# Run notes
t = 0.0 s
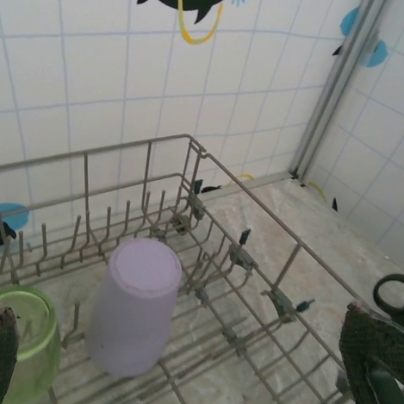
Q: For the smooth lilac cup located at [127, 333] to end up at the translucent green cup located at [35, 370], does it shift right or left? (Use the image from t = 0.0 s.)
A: Left.
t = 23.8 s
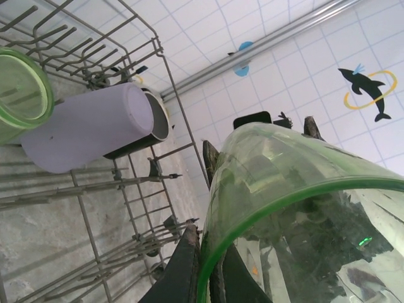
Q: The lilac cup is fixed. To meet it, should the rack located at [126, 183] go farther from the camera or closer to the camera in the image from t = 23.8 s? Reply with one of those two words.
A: Closer.
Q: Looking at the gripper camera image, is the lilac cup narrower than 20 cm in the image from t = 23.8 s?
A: Yes.
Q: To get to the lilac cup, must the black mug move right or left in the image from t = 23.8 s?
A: Left.
